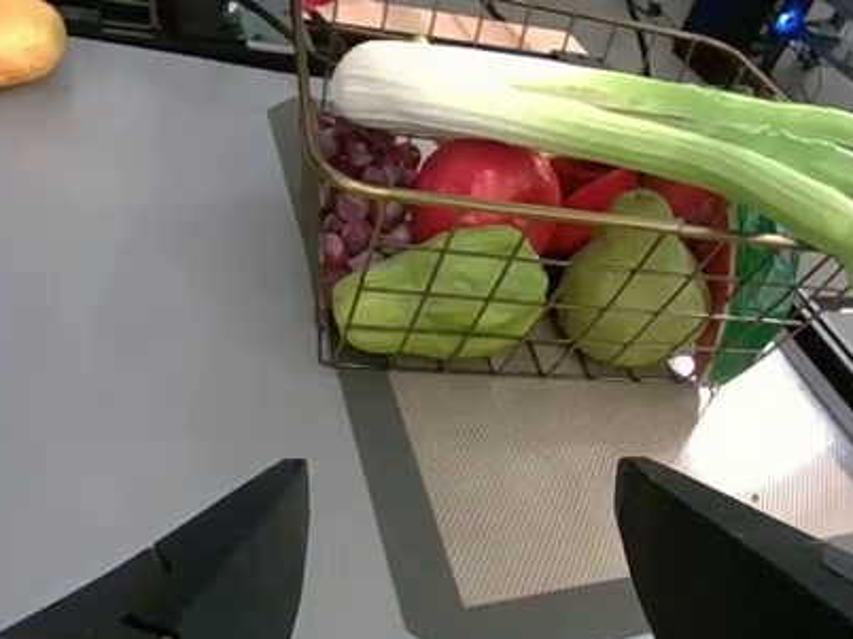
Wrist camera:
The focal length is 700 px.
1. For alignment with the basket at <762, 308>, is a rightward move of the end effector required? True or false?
true
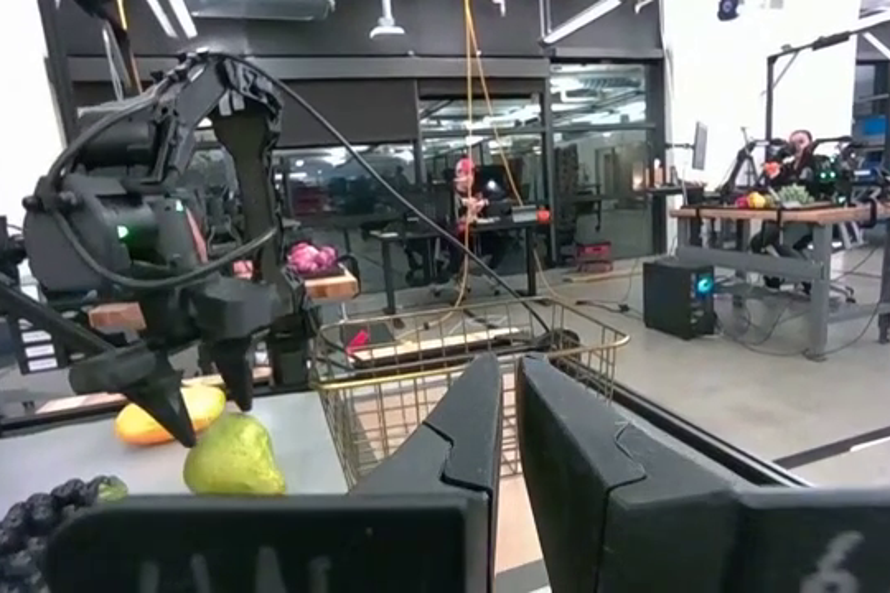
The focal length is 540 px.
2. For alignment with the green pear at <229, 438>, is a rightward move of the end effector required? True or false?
false
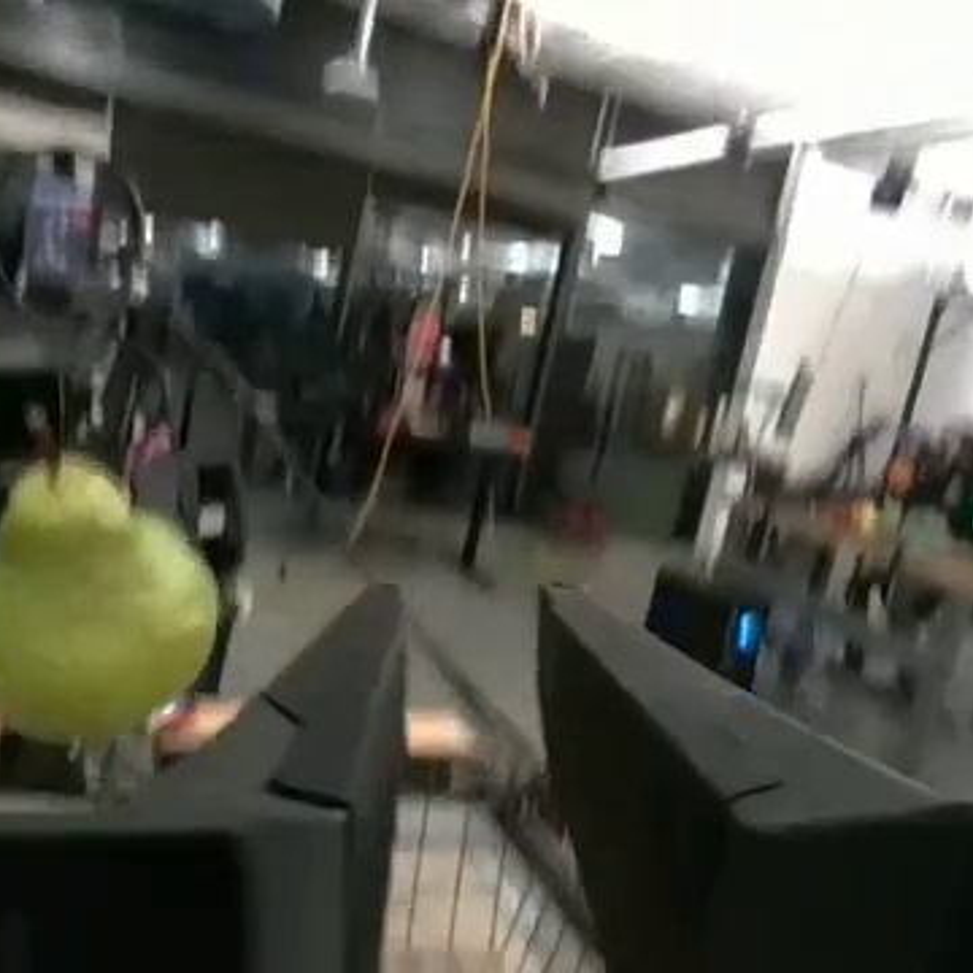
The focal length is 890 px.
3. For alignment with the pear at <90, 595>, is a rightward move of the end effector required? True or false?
false
